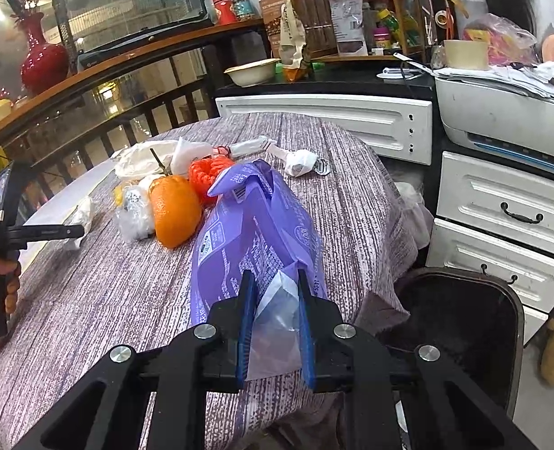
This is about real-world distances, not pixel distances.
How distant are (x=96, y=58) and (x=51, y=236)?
0.777 meters

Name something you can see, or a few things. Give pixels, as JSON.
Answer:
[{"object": "purple plastic bag", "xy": [255, 230]}]

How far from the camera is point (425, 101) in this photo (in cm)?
47.8

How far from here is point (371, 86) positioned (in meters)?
0.553

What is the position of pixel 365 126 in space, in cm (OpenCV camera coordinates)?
(21.3, -23.5, 61.5)

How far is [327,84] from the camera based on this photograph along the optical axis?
0.630 meters

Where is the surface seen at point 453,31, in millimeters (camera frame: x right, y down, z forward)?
(526, -560, 543)

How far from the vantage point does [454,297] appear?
0.371 meters

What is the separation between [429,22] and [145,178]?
876 mm

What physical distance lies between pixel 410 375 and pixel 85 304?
11.62 inches

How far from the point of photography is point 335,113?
65.2cm

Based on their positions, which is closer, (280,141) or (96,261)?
(96,261)

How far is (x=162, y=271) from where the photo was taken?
10.06 inches

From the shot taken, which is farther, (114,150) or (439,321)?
(114,150)

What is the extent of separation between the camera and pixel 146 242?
299mm

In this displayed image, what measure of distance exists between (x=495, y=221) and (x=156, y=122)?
5.334 ft

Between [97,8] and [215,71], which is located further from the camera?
[215,71]

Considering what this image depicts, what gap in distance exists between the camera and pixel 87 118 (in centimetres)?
114.2
